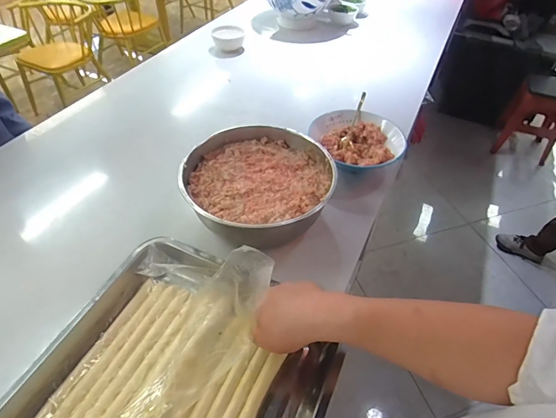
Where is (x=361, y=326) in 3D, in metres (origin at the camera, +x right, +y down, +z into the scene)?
(0.087, 0.123, 0.381)

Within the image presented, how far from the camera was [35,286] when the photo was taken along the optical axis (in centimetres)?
62.7

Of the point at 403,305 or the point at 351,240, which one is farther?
the point at 351,240

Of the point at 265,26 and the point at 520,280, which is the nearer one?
the point at 265,26

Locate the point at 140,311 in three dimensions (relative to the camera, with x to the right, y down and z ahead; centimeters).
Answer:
(-19.8, 14.8, 52.3)

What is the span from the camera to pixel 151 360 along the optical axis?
0.474 m

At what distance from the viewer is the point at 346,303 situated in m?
0.392

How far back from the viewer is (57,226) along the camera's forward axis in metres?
0.742

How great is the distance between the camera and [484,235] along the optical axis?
244.6 cm

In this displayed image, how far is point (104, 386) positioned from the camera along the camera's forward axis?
45.1 centimetres

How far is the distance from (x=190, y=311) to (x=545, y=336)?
0.412 meters

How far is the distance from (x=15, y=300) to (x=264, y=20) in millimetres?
1358

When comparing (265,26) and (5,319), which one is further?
(265,26)

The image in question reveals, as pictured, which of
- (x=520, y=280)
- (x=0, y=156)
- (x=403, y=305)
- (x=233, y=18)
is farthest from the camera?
(x=520, y=280)

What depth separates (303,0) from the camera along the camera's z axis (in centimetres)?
133.1

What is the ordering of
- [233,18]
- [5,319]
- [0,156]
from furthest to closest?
[233,18] → [0,156] → [5,319]

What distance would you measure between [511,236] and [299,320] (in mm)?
2480

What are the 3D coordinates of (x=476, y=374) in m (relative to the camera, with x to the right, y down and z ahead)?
(0.193, 0.161, 0.353)

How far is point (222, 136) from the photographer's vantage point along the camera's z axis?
70.9 centimetres

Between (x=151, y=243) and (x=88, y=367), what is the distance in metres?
0.184

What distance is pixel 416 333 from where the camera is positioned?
36.5cm

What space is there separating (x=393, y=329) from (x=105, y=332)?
0.380 metres

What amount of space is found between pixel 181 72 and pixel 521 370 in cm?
124.2
